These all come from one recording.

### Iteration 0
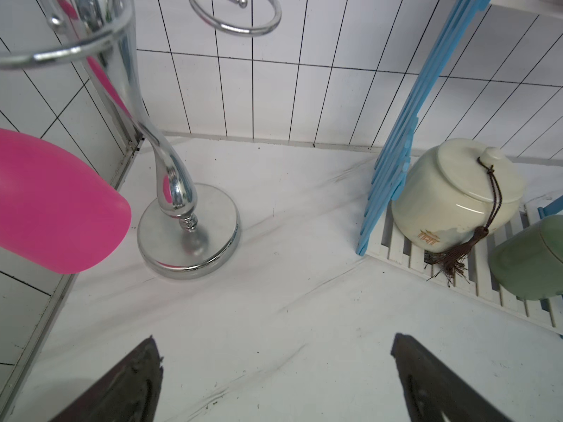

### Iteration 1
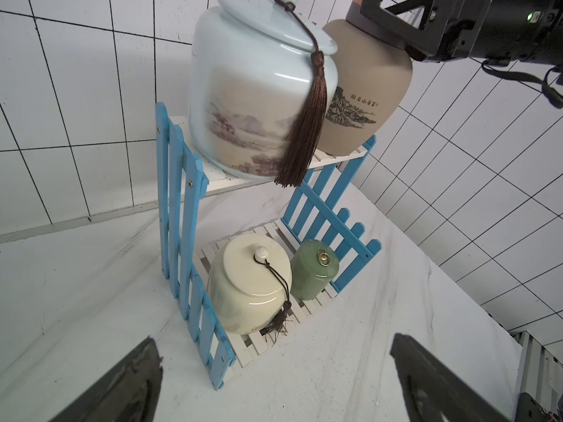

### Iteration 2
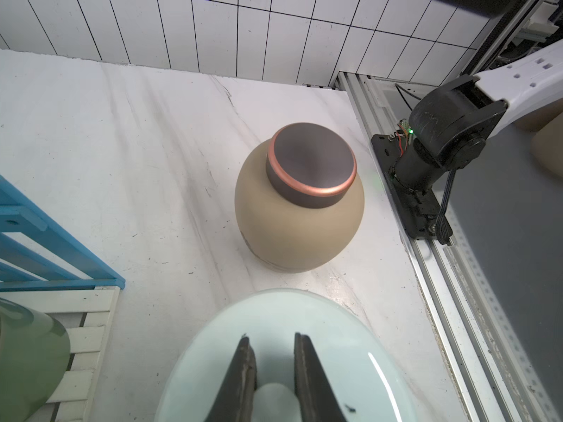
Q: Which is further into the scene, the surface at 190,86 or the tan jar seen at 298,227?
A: surface at 190,86
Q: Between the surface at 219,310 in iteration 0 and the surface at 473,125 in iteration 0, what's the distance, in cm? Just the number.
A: 56.2
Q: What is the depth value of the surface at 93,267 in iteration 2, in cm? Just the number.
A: 18.7
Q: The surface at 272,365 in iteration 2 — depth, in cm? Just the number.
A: 8.3
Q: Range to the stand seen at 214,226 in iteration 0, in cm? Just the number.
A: 33.7
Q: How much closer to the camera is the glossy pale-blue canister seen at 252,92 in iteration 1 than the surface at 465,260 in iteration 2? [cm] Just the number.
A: 18.5
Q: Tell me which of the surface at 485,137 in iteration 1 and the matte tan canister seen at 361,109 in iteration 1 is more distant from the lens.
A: surface at 485,137 in iteration 1
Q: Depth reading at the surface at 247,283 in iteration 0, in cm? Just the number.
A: 32.3
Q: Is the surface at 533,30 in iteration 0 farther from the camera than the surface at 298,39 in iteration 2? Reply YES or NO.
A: NO
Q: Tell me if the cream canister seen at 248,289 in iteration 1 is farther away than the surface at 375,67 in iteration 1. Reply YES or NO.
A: YES
